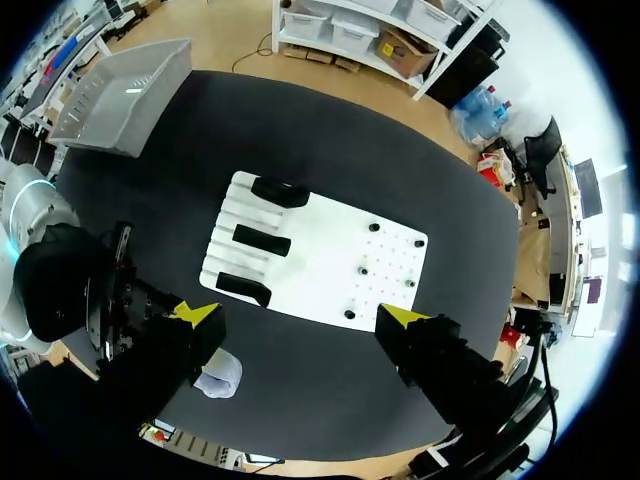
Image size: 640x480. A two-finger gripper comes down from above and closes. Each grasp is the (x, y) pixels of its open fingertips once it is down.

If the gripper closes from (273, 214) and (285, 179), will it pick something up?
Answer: Yes

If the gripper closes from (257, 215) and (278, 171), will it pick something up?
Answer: Yes

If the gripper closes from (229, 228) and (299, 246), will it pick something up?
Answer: Yes

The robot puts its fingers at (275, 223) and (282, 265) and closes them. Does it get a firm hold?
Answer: Yes

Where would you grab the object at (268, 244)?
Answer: [[257, 257], [267, 224]]

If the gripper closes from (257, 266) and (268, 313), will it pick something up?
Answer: Yes

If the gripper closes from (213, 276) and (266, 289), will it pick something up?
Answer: No

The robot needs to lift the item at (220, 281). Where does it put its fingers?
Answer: [[240, 302], [251, 269]]

